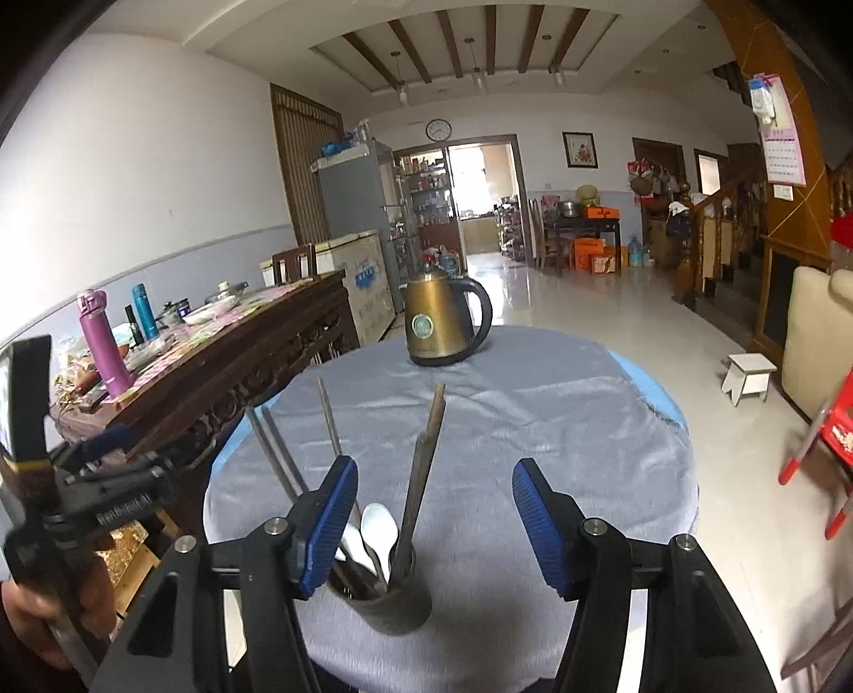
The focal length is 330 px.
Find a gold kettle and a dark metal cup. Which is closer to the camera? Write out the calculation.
Gold kettle: pixel (443, 331), depth ~ 69.7 cm
Dark metal cup: pixel (395, 597), depth ~ 20.1 cm
Compare the depths: 20.1 < 69.7
Answer: dark metal cup
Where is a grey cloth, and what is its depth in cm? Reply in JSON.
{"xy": [560, 427], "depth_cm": 47.4}
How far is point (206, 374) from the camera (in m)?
0.542
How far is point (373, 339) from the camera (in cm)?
244.9
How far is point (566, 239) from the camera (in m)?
3.762
